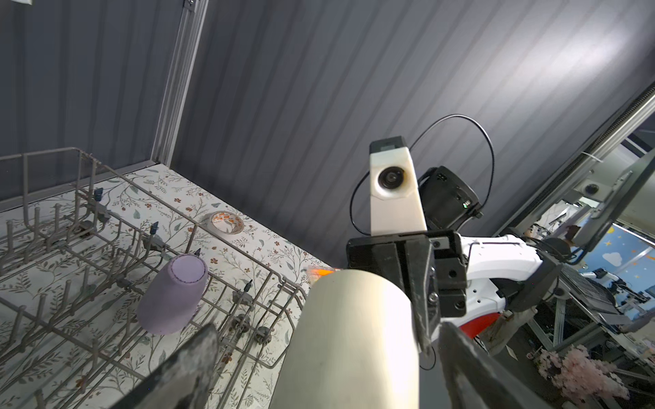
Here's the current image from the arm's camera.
1. If we want the gripper closer to the lavender cup, do we nudge it right or left?
left
2. Would the dish rack at (78, 328) need to move right to be level horizontally with the gripper, the gripper staying put?
Yes.
